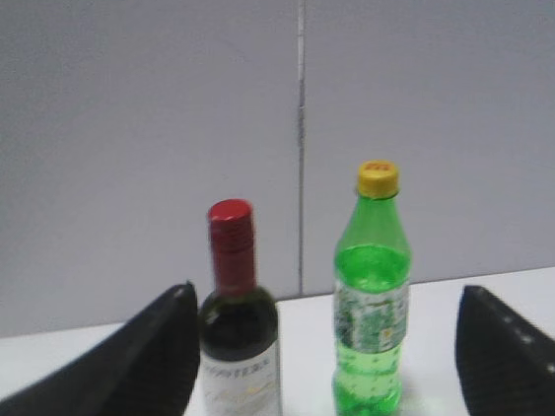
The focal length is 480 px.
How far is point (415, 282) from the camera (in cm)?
61.6
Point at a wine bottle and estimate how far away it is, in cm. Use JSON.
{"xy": [239, 335], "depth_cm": 31.4}
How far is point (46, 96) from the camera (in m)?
0.439
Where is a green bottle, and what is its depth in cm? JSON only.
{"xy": [372, 306], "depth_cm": 35.8}
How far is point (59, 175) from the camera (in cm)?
47.6
